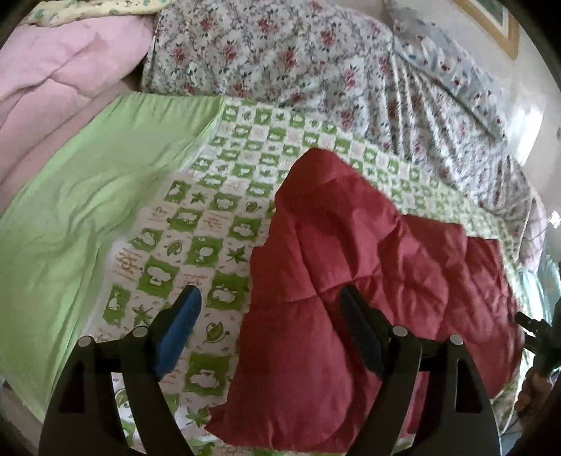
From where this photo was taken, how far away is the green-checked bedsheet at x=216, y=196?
0.328 meters

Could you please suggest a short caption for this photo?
Dark red item on a bed

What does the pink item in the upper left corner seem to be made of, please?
Soft fabric

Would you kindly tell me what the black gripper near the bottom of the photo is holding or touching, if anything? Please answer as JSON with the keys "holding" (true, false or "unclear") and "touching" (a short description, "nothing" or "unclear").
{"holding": false, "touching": "unclear"}

